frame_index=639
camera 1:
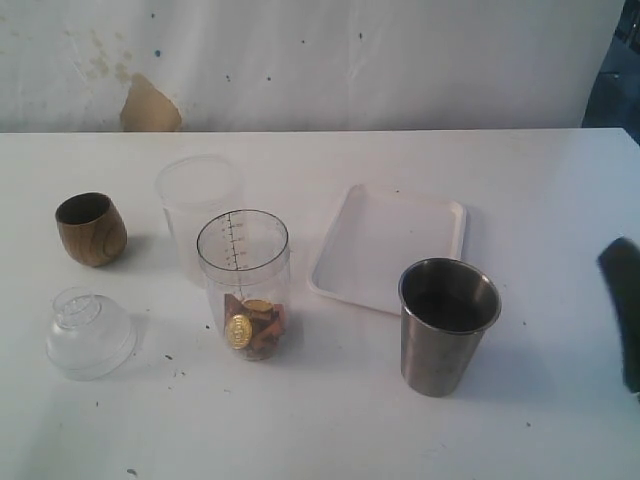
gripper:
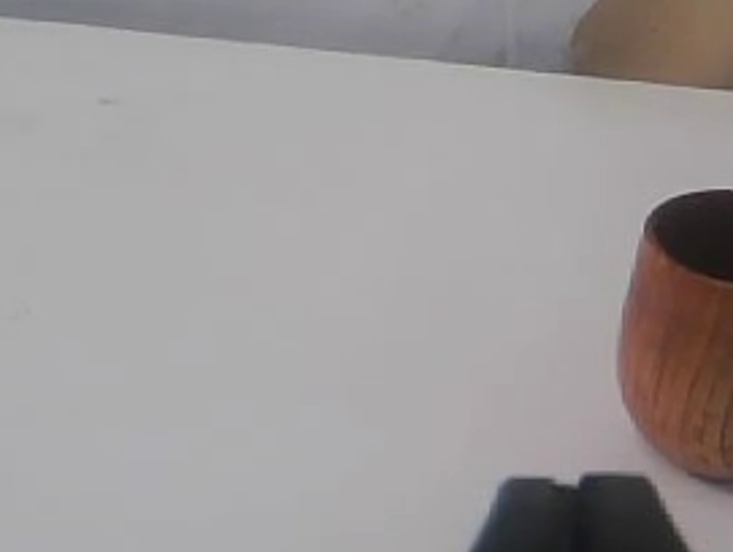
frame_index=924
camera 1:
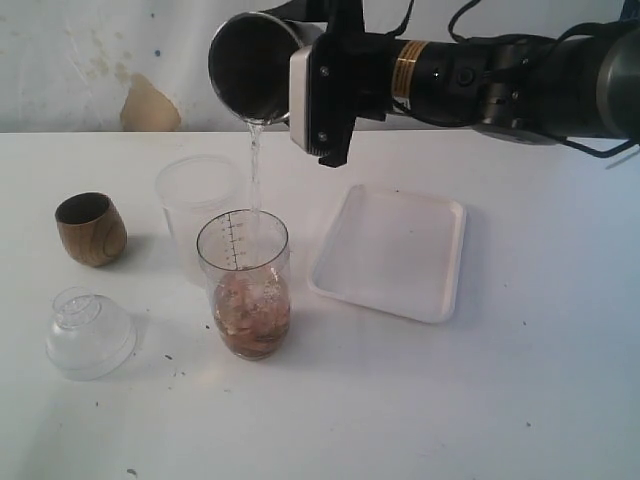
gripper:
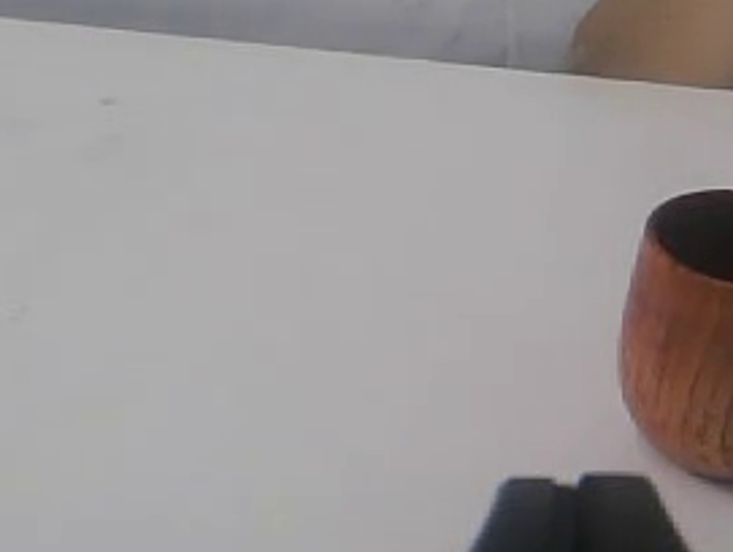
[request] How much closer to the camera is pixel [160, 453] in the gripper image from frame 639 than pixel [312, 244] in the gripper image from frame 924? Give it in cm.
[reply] 11.9
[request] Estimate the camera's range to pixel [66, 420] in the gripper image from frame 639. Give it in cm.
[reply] 46.2
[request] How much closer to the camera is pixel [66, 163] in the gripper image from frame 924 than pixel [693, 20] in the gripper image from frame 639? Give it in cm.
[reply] 10.4
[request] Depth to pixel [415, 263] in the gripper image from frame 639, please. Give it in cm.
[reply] 55.2
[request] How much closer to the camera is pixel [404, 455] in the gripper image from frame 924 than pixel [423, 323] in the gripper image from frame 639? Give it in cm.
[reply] 7.0
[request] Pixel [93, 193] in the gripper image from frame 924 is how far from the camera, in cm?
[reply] 60.6
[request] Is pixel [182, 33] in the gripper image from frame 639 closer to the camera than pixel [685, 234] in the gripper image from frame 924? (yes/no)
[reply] no
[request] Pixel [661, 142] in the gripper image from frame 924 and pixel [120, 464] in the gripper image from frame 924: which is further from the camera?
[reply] pixel [661, 142] in the gripper image from frame 924
